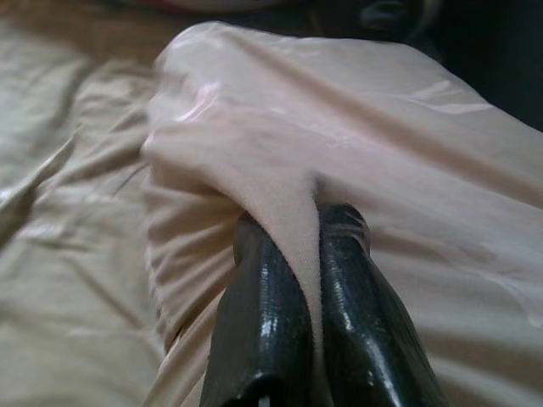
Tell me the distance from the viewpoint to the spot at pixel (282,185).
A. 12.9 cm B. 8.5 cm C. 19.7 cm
B. 8.5 cm
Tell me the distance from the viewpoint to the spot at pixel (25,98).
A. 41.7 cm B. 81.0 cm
A. 41.7 cm
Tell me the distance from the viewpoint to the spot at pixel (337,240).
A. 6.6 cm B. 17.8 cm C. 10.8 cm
A. 6.6 cm
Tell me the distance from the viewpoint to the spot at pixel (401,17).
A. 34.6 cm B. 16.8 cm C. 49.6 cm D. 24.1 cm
C. 49.6 cm
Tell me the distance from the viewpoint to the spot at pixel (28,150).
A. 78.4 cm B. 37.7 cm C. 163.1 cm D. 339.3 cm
B. 37.7 cm
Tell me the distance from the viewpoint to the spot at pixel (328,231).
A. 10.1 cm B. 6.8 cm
B. 6.8 cm
